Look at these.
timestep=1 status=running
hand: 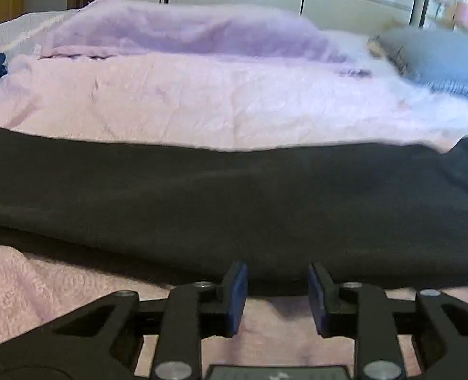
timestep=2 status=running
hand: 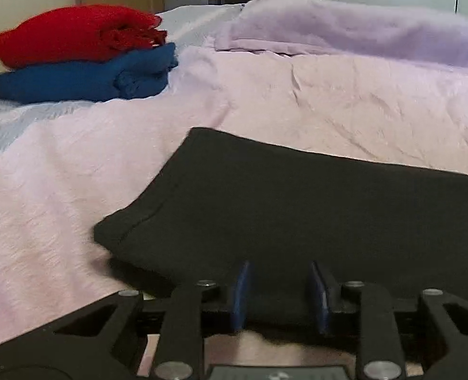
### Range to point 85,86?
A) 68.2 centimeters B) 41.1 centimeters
B)

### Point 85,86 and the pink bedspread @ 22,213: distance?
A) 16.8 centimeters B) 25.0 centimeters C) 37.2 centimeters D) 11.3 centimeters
B)

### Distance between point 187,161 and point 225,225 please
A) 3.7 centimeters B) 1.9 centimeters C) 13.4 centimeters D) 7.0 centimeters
D)

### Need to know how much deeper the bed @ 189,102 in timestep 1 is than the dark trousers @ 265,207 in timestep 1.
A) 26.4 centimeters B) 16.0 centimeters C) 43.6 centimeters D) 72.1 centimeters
A)

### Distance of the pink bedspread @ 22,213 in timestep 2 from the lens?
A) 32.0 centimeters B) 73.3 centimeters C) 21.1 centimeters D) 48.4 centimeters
C)

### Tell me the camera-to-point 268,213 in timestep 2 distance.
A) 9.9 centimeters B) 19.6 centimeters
B)

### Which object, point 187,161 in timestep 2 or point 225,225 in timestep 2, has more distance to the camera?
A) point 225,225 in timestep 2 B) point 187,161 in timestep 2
B)

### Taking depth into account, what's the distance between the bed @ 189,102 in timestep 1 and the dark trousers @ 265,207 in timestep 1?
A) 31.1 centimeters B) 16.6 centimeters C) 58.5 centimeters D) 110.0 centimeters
A)

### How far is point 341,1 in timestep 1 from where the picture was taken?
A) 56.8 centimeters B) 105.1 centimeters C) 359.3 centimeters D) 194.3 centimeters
D)

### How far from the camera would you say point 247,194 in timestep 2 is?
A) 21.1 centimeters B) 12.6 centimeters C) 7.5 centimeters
A)

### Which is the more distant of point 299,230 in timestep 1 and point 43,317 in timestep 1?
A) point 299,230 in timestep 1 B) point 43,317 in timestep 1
A)

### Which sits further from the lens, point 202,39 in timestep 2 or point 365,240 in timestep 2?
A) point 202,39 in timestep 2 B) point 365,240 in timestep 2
A)

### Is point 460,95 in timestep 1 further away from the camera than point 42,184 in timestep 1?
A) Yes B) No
A)

